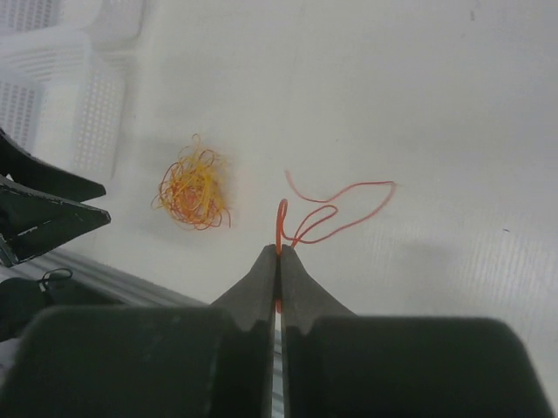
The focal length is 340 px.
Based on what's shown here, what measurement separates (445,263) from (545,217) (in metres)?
0.104

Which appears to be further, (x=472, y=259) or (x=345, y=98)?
(x=345, y=98)

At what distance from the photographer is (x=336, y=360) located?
30 millimetres

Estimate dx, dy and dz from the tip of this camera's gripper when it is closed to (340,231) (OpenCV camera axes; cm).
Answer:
(7.7, 0.4, 27.5)

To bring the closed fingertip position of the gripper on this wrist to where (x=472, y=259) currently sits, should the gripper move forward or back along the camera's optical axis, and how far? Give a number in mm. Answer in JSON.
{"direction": "forward", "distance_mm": 210}

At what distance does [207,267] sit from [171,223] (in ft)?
0.331

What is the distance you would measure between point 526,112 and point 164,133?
0.501m

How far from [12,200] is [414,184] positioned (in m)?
0.393

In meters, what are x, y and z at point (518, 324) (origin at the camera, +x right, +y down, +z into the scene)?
(0.239, 0.111, 0.338)

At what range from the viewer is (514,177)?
349 mm

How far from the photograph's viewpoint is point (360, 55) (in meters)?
0.431

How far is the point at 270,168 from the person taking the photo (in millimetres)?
474

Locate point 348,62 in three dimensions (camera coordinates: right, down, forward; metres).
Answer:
(0.088, -0.196, 0.437)

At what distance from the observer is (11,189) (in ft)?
0.899

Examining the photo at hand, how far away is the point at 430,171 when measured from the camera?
384 millimetres

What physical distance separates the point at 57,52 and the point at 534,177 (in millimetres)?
743

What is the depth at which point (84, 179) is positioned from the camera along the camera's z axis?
387 mm

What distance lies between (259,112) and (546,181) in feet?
1.155

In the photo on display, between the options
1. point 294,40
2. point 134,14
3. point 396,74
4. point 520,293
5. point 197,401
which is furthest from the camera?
point 134,14

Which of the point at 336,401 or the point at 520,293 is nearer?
the point at 336,401

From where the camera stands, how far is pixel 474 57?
0.374 meters

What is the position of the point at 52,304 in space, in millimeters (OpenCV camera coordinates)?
(-374, 149, 554)

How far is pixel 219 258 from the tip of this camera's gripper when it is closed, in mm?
366

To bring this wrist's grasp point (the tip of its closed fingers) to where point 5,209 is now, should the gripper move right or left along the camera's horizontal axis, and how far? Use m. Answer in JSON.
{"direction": "left", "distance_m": 0.223}

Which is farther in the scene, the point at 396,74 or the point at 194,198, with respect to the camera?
the point at 194,198

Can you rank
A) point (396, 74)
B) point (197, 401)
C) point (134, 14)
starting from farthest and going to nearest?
point (134, 14), point (396, 74), point (197, 401)

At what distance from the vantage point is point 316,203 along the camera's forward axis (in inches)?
17.37
